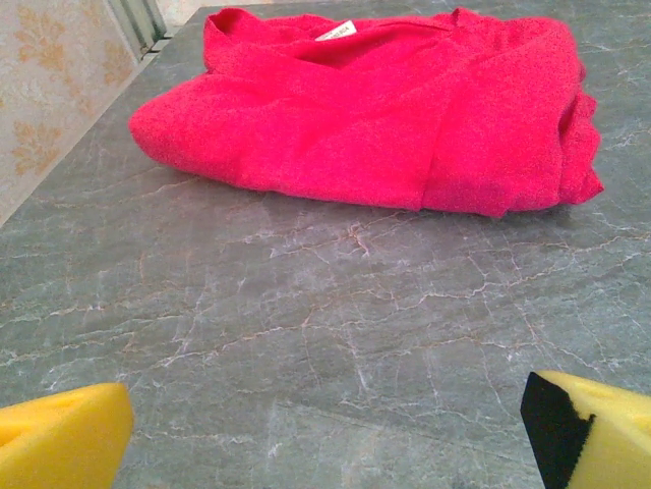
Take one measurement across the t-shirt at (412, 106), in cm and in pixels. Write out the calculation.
Real size ≈ 22.1 cm
Edge pixels: (177, 86), (592, 122)
Size in the image = √((592 - 177)² + (122 - 86)²) = 417 px
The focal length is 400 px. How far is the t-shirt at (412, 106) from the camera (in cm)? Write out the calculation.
Depth = focal length × real size / size in the image = 400 × 22.1 / 417 = 21.2 cm
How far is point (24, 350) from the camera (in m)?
0.19
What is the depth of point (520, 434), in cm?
14.3
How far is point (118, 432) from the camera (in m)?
0.09
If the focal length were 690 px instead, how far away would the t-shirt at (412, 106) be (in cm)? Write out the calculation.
Depth = focal length × real size / size in the image = 690 × 22.1 / 417 = 36.6 cm
